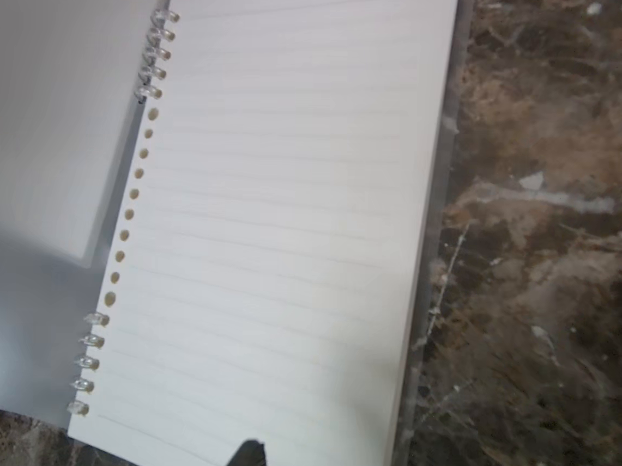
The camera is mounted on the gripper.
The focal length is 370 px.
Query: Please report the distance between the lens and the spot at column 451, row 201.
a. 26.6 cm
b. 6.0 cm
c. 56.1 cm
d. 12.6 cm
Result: d. 12.6 cm
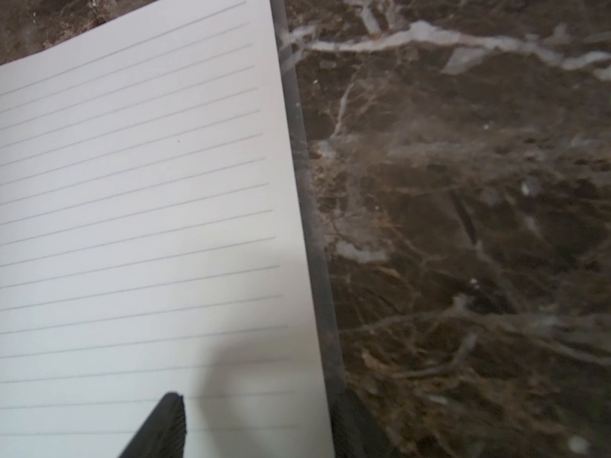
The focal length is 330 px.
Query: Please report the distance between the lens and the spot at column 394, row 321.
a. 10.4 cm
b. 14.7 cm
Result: a. 10.4 cm
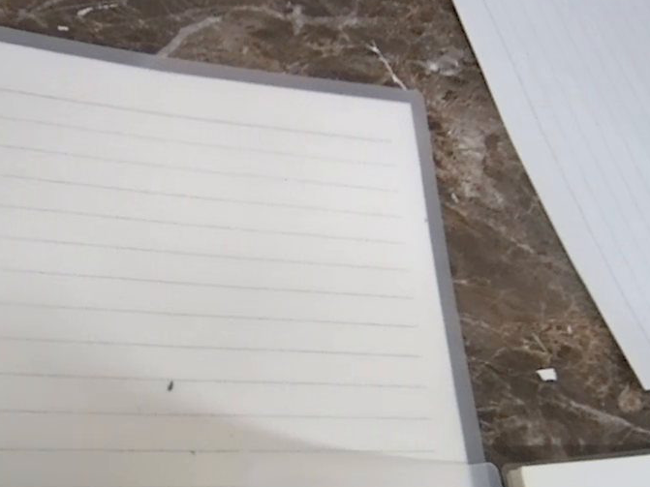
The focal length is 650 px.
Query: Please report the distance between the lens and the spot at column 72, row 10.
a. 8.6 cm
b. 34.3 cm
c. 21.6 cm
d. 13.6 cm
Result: c. 21.6 cm
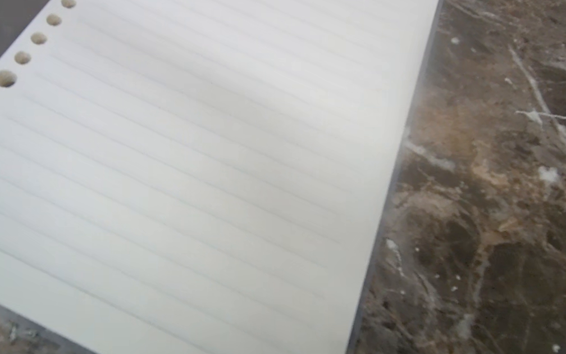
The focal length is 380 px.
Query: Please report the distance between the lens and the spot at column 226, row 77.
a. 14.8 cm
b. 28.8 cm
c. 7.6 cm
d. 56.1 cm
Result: a. 14.8 cm
